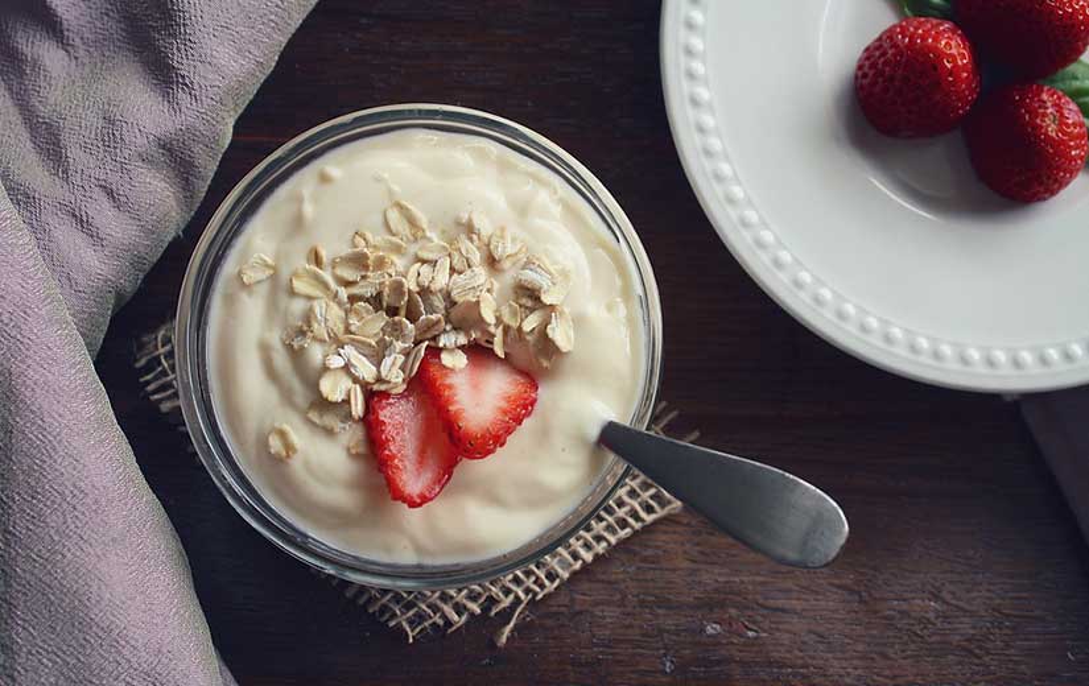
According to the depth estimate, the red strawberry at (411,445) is 40.0 cm from the camera.
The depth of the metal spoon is 38.1 cm.
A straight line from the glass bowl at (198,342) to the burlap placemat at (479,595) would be 10.6 cm long.
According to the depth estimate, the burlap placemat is 45.7 cm from the camera.
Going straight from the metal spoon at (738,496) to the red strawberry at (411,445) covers 8.1 cm.
